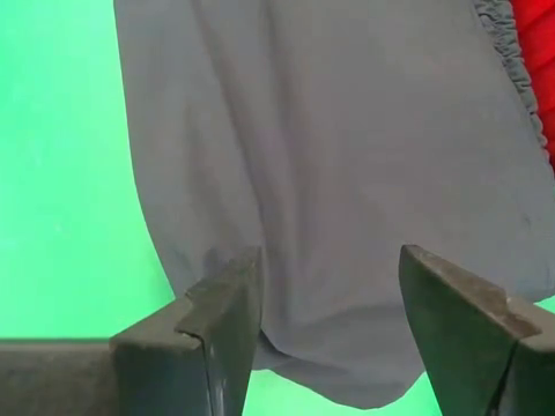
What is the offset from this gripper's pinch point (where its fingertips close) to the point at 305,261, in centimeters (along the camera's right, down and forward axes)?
(0.0, 0.9, 8.6)

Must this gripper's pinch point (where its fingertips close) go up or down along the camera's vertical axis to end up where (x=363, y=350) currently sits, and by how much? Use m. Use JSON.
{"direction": "down", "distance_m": 0.056}

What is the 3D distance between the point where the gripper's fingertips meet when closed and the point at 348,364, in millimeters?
107

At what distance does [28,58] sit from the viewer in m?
0.24

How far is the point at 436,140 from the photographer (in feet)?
0.71

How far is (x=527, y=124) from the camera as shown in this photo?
0.22 m

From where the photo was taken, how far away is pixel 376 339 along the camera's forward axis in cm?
19.6

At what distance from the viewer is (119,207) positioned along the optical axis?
22.9 centimetres

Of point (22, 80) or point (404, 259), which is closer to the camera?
point (404, 259)

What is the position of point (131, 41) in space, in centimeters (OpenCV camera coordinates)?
(-8.3, -9.6, 21.7)

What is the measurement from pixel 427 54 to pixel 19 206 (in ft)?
0.85

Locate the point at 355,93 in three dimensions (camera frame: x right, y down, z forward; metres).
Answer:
(0.047, -0.069, 0.222)

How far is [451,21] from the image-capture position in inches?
9.25

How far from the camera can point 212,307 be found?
0.07 m

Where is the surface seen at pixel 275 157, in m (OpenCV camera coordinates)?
(-0.001, -0.028, 0.208)

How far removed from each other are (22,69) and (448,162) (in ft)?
0.87

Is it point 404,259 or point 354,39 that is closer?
point 404,259

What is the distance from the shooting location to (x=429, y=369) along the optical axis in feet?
0.29

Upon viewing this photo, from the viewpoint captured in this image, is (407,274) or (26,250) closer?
(407,274)

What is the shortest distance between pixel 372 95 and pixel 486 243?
107mm

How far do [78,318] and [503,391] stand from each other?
0.701ft

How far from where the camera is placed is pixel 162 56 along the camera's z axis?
0.22 m

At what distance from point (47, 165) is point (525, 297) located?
28.9cm

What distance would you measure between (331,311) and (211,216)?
0.08 metres

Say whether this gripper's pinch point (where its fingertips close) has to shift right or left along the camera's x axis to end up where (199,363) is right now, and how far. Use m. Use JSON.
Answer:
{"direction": "left", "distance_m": 0.027}
